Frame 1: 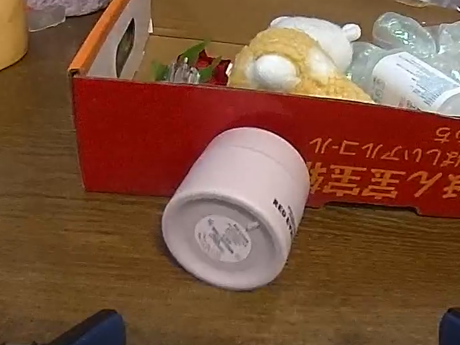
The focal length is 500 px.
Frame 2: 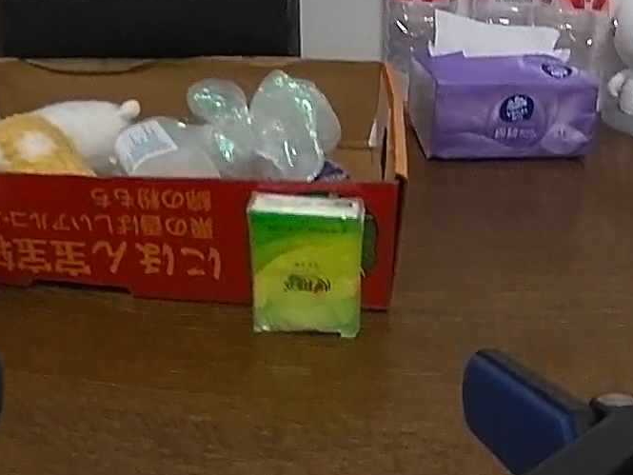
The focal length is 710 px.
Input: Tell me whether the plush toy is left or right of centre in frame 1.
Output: right
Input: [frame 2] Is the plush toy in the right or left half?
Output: left
